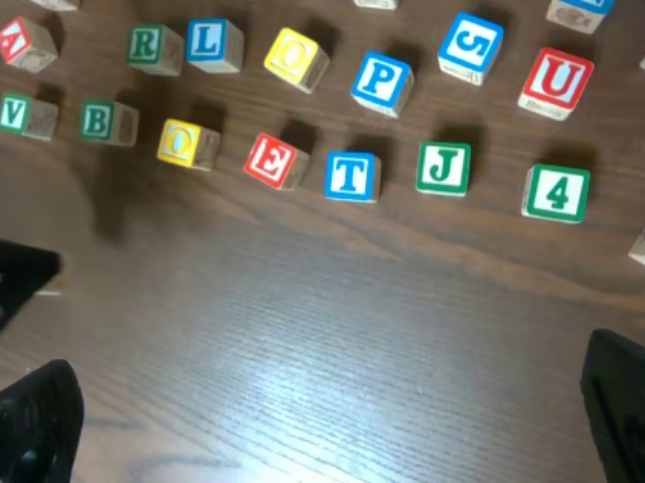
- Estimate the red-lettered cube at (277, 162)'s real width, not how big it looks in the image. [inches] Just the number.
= 1.5
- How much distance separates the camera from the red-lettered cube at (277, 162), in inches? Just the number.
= 13.0
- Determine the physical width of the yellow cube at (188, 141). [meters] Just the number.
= 0.040
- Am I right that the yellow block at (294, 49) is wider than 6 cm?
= nope
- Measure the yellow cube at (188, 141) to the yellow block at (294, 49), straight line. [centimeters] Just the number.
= 9.7
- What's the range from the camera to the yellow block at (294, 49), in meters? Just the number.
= 0.328
